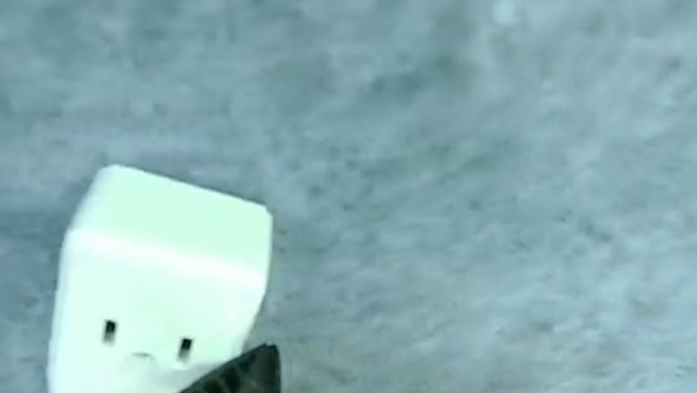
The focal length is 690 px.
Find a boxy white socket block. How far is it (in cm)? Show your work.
Position in the image: (164, 256)
Endpoints: (57, 289), (245, 341)
Span in the image = √((245 − 57)² + (341 − 289)²) = 195 px
Physical span ≈ 3.1 cm
Distance = focal length × physical span / span in the image = 690 × 3.1 / 195 = 11.0 cm
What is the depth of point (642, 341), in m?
0.150
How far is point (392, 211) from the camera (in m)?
0.122
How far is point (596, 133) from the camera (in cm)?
11.5
